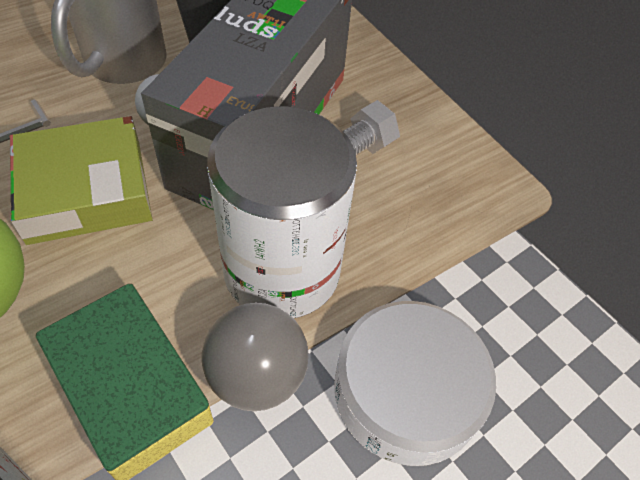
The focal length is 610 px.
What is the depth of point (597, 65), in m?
1.887
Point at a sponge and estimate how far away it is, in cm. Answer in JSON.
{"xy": [125, 382], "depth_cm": 30.8}
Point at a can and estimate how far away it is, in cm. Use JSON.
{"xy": [282, 206], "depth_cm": 27.9}
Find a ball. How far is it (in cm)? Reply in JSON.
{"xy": [255, 357], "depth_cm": 29.6}
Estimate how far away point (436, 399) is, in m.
0.311
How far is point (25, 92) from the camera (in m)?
0.466
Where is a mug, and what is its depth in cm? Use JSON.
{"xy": [110, 38], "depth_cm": 44.2}
